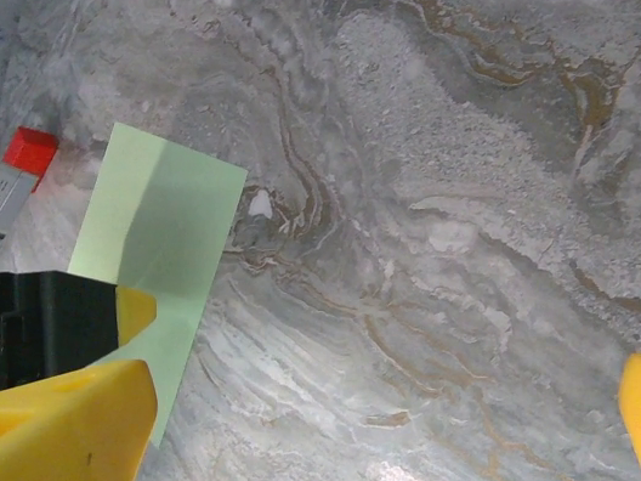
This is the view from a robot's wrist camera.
[INFO] remaining gripper advance to the green paper sheet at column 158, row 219: 9.9in.
[INFO] hand lateral shift for the green paper sheet: Left 6.7in.
